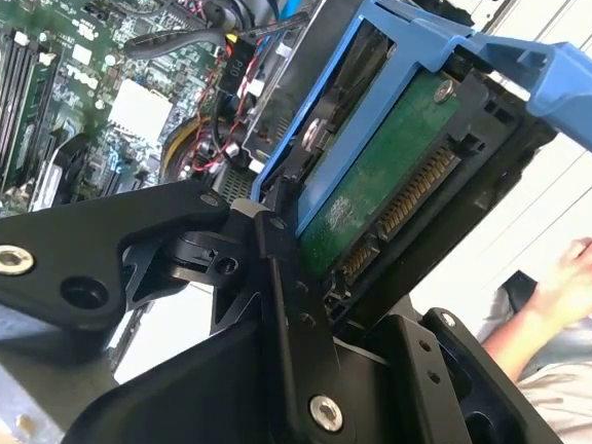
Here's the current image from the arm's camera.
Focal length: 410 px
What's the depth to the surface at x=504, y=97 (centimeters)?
roughly 8.3 cm
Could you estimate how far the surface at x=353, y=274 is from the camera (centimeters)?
roughly 10.7 cm
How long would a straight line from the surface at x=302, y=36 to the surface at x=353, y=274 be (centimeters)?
roughly 16.3 cm
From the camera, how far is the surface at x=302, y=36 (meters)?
roughly 0.222 m
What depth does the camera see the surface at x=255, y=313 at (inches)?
roughly 3.6 in
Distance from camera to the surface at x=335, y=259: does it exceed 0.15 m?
no
